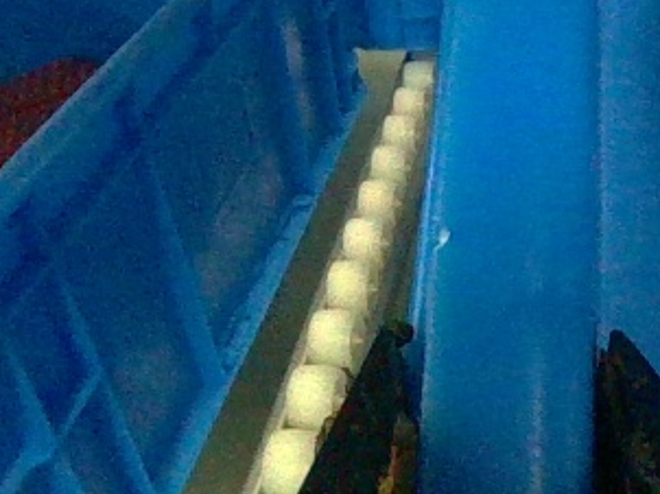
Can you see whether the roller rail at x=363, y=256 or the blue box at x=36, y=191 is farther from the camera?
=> The roller rail is further away.
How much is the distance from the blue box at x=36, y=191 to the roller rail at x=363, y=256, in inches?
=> Best guess: 9.2 in.
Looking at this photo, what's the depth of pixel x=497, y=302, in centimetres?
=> The depth is 8.6 cm.
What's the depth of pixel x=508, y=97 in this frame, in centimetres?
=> It's about 9.4 cm away.
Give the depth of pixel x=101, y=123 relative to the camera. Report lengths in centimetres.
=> It's roughly 28.3 cm from the lens.
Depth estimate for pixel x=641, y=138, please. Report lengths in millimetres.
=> 252 mm or so.
